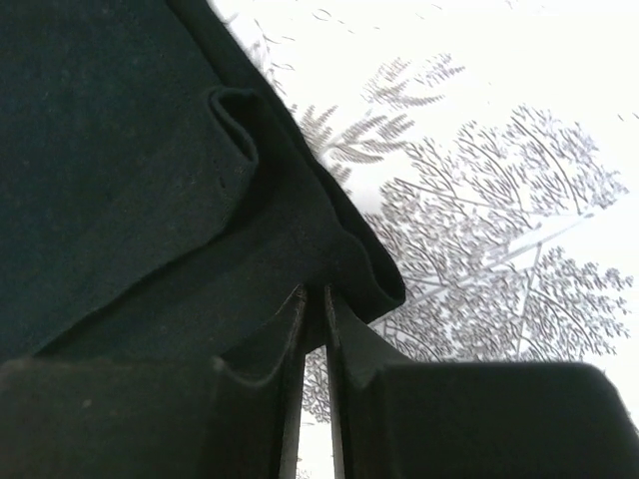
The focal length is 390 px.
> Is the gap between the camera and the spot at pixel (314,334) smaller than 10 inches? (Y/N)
Y
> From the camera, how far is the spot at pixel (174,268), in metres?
0.165 metres, roughly.
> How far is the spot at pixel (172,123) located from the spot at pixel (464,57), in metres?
It comes to 0.104 metres.
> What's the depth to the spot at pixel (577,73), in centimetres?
Depth: 11.7 centimetres.
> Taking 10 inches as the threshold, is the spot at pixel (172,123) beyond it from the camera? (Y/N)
N
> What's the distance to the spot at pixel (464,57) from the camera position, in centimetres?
I'd say 12.1 centimetres.
